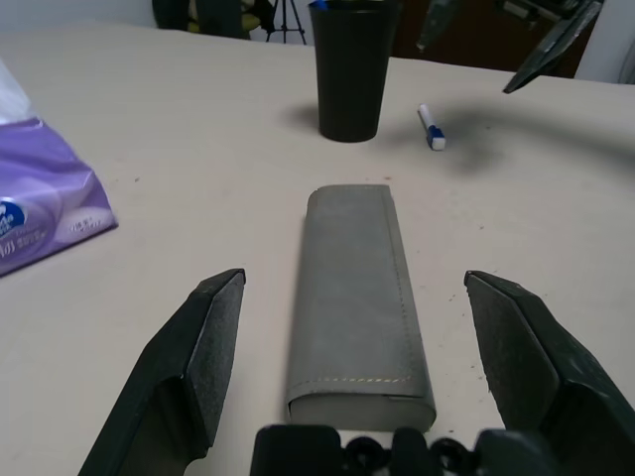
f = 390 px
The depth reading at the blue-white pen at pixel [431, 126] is three hundred seventy-nine millimetres.
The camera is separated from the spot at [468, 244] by two hundred fifty millimetres.
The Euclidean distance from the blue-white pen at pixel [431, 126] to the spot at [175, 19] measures one thousand four hundred forty-eight millimetres.
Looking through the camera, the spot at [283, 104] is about four hundred sixty-four millimetres away.
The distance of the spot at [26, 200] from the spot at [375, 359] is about two hundred nine millimetres.
